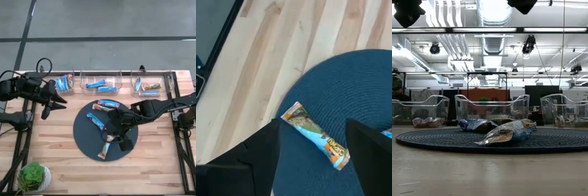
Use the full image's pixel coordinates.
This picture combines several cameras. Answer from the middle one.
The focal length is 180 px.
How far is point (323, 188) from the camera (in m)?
0.289
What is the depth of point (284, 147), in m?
0.312
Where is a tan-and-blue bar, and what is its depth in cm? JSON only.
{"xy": [316, 135], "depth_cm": 29.1}
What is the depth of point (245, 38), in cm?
38.4
